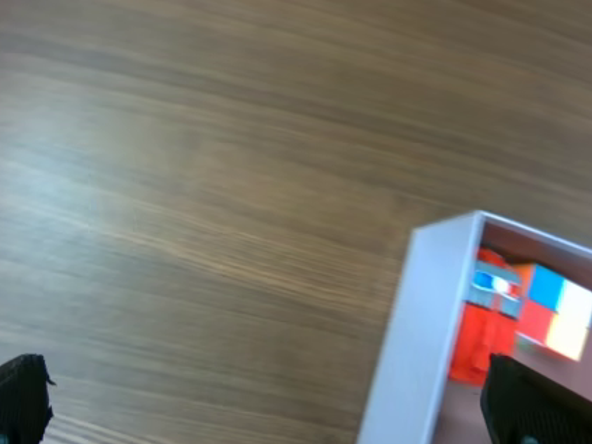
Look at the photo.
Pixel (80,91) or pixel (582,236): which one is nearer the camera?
pixel (80,91)
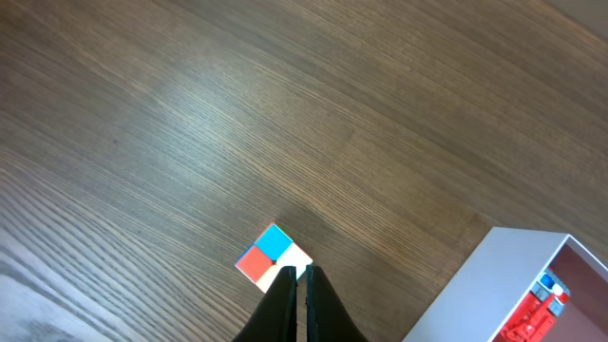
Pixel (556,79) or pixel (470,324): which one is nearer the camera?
pixel (470,324)
